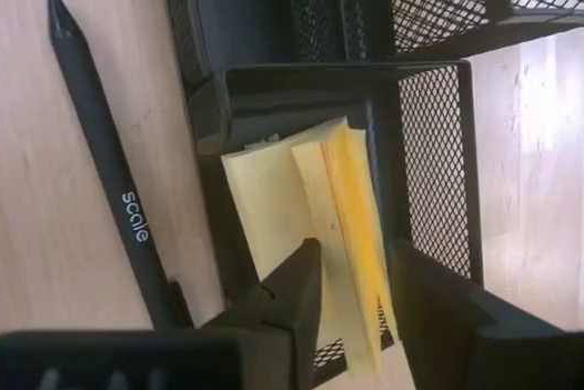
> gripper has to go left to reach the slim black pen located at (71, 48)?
Yes.
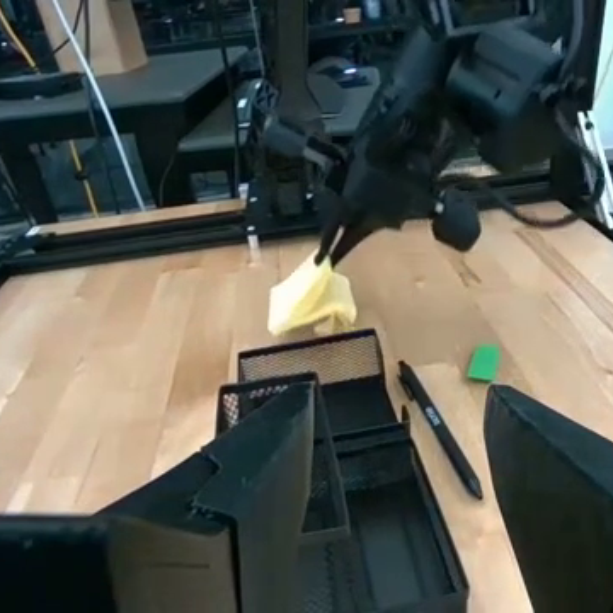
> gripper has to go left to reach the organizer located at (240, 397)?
Yes.
